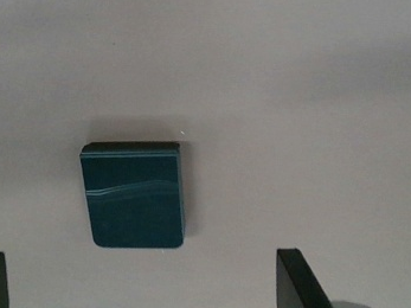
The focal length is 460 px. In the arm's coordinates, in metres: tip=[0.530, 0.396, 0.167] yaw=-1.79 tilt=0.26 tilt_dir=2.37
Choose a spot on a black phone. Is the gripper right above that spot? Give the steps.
Black phone: pixel (135, 194)
Where the gripper would land: (186, 99)
Error right in the picture ≈ -0.035 m
Error up in the picture ≈ -0.069 m
Picture right, in the arm's axes = (cos(yaw), sin(yaw)) = (cos(-1.79), sin(-1.79)) = (-0.217, -0.976)
Picture up, in the arm's axes = (-sin(yaw), cos(yaw)) = (0.976, -0.217)
Move = error right × picture right + error up × picture up = -0.035 × (-0.217, -0.976) + (-0.069) × (0.976, -0.217) = (-0.060, 0.049) m
New position = tip + move = (0.530, 0.396) + (-0.060, 0.049) = (0.470, 0.445) m
Length of the move = √((-0.060)² + 0.049²) = 0.077 m
Lined up (within 0.02 m)? 0.077 ≥ 0.02, so no
